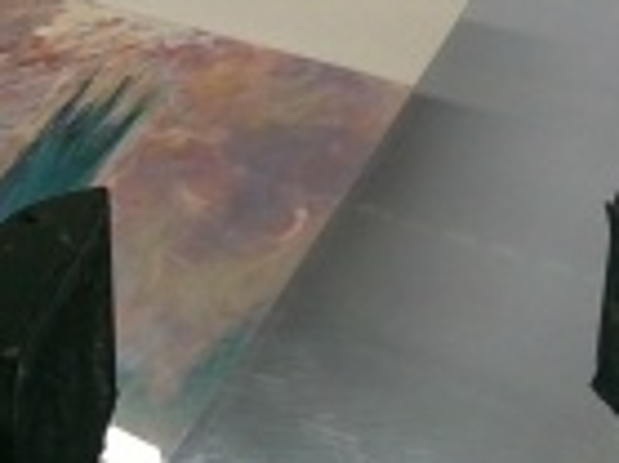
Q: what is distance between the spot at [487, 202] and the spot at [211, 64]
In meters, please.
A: 0.054m
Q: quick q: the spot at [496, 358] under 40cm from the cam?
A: yes
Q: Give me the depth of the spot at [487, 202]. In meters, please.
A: 0.169m
